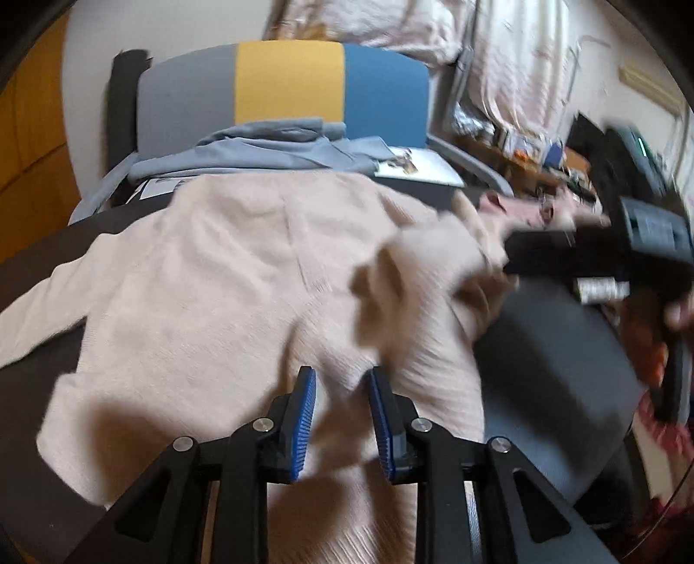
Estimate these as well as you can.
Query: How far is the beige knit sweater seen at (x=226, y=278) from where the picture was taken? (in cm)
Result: Looks like 22.4 cm.
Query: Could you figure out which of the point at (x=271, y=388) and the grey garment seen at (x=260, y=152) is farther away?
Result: The farther one is the grey garment seen at (x=260, y=152).
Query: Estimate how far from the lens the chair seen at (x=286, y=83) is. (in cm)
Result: Somewhere near 66.3 cm.
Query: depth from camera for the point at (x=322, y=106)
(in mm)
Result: Roughly 746 mm.
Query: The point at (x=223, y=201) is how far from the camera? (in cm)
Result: 29.5 cm.
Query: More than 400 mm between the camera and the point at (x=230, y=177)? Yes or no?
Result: no
